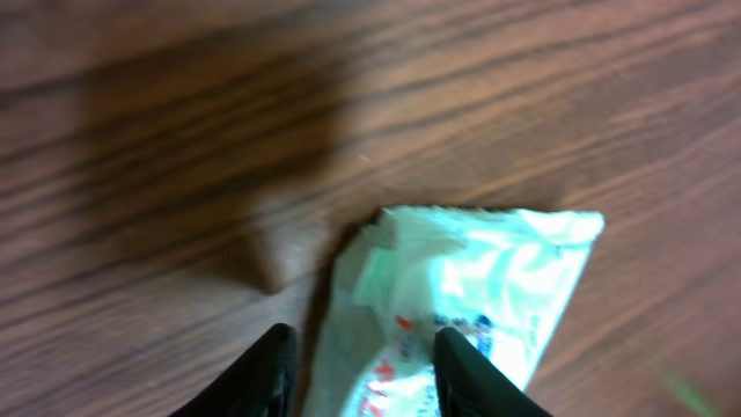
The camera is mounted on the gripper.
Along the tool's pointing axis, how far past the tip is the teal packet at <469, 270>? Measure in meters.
0.012
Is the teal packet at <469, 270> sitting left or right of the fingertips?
right
